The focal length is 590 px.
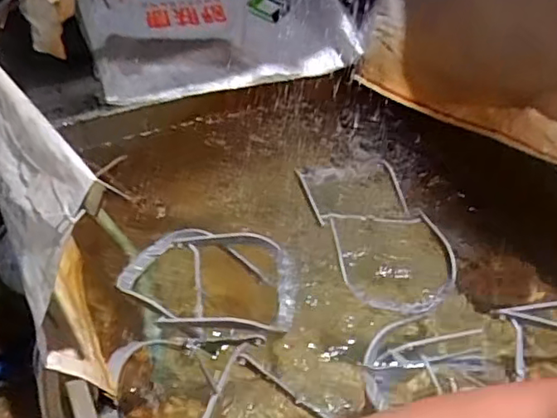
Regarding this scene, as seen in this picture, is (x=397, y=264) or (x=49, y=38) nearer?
(x=49, y=38)

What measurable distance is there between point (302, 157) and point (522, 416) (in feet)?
2.546

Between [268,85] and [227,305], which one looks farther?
[268,85]

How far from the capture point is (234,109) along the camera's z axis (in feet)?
3.776

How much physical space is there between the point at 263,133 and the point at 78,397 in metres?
0.623

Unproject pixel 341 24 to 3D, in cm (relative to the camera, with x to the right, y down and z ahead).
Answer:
(11.6, -34.1, 108.2)

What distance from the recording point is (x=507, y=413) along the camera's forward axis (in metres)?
0.352

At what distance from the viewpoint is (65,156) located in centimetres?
57.9

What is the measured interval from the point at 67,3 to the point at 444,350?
0.661 metres

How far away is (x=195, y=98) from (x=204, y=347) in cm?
53.8

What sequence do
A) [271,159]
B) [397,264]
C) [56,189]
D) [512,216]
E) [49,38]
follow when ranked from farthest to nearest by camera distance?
[271,159]
[512,216]
[397,264]
[49,38]
[56,189]

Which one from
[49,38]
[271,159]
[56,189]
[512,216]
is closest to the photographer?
[56,189]

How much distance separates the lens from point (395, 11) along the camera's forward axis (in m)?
1.174

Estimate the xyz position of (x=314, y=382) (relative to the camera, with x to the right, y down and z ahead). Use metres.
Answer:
(0.046, 0.221, 0.747)

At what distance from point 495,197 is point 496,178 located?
0.033 m

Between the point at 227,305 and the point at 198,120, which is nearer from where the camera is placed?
the point at 227,305

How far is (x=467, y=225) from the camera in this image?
989mm

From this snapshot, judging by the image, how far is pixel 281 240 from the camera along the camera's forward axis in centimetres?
92.5

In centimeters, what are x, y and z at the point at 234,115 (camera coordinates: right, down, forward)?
(-8.5, -18.2, 114.5)

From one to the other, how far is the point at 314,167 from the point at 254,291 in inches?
10.11

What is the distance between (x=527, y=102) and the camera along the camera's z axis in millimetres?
1005

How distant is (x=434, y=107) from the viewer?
1101 millimetres

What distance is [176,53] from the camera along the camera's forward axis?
1.153 metres
